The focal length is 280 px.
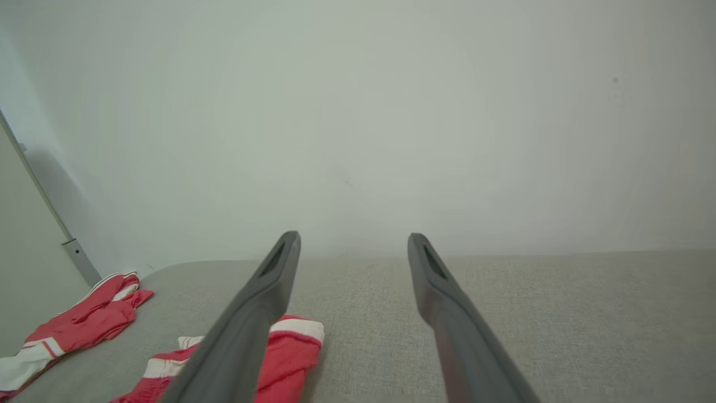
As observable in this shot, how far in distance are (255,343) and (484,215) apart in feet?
2.02

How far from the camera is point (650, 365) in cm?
19.1

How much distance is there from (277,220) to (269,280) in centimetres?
71.1

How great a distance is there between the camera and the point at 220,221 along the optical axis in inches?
32.75

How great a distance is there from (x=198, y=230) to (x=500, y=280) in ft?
2.87

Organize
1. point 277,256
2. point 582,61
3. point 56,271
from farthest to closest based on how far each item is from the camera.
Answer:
point 56,271, point 582,61, point 277,256

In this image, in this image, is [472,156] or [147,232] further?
[147,232]

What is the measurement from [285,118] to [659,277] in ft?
2.18

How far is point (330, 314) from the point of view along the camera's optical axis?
317mm

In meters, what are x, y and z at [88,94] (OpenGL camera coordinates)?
(-0.776, 0.309, -0.763)

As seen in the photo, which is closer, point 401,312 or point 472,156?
point 401,312

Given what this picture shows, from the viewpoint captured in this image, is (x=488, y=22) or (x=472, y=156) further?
(x=472, y=156)

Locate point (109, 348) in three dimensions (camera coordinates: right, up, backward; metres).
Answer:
(-0.322, -0.193, -0.346)

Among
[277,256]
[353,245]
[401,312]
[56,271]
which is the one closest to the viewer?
[277,256]

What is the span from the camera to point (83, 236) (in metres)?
1.06

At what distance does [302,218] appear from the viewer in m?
0.74

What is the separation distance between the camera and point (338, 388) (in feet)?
0.76

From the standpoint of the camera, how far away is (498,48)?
0.47 m

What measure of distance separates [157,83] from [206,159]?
22.3 centimetres

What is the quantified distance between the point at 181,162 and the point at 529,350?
2.890ft

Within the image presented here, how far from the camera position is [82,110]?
79.3 cm

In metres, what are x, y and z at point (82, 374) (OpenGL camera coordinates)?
(-0.330, -0.210, -0.312)

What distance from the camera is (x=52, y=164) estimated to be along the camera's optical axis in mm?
934
